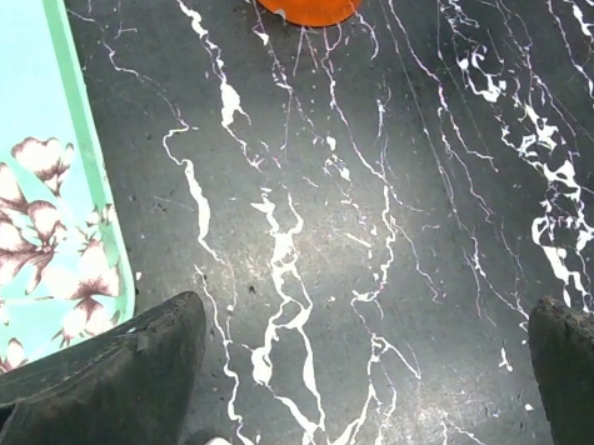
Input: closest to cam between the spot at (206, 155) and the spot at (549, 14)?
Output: The spot at (206, 155)
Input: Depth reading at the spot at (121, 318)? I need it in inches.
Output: 11.6 inches
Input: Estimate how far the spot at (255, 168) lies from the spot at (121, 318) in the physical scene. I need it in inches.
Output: 4.6 inches
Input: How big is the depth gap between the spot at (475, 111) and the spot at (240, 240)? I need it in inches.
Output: 2.1 inches
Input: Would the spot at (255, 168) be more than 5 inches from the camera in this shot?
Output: Yes
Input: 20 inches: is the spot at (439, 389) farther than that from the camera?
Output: No
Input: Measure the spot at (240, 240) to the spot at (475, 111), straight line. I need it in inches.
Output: 7.7 inches
